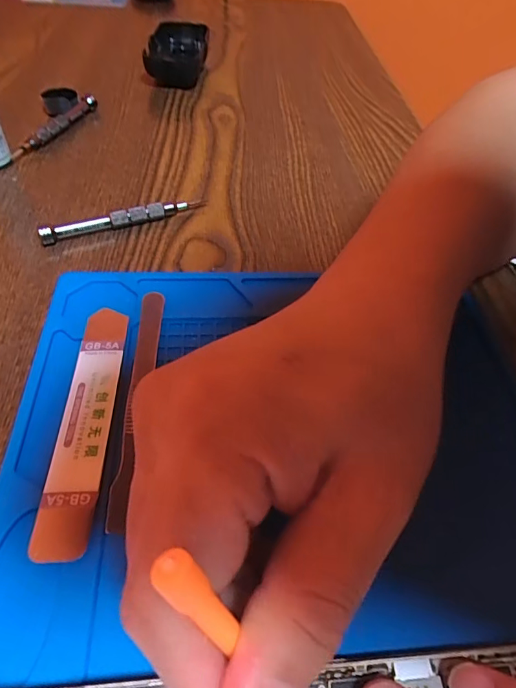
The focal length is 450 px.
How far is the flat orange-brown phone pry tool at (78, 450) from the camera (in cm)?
19.1
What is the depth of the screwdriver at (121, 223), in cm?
28.0
